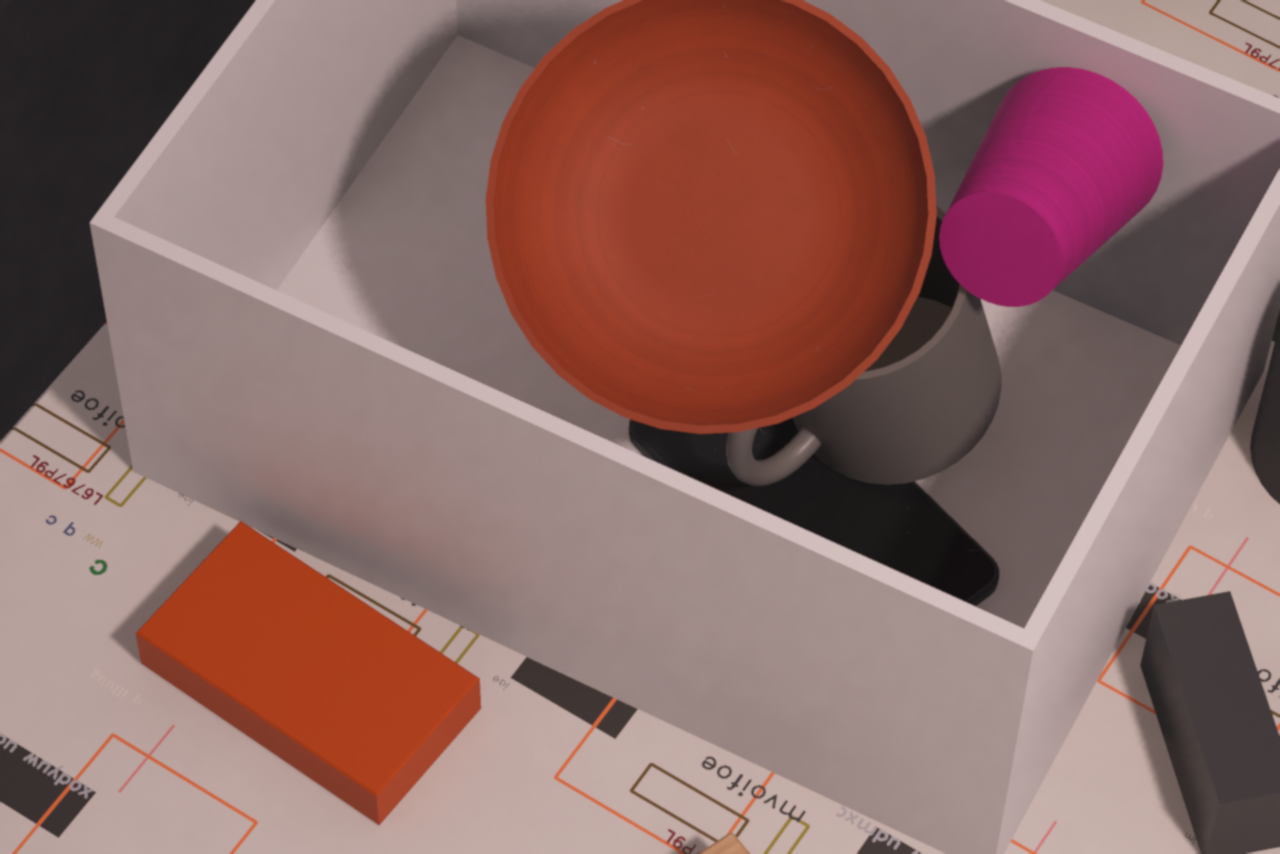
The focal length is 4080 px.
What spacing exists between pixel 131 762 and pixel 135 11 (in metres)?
0.632

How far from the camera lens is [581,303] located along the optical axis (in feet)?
5.087

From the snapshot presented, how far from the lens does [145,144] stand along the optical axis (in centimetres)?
217.4

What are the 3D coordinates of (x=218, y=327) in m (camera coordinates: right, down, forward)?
(-0.155, -0.037, 1.504)

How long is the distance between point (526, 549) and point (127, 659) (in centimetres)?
17.6

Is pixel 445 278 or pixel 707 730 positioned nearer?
pixel 707 730

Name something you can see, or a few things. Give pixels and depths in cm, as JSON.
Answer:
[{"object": "bowl", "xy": [711, 210], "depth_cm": 155.4}, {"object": "box", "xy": [309, 672], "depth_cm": 155.5}]

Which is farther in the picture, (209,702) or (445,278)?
(445,278)

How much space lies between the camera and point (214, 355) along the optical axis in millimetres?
1523

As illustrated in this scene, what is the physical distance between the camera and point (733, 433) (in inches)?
61.33

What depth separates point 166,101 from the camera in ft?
7.122

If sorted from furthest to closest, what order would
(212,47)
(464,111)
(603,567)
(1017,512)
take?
(212,47), (464,111), (1017,512), (603,567)

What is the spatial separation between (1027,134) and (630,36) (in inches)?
6.06

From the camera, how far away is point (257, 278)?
165.2 centimetres

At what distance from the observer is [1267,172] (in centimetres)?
155.4

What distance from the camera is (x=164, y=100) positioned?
216.8 cm

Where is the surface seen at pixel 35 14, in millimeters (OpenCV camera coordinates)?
(-296, -202, 1998)

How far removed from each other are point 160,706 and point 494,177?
244 millimetres
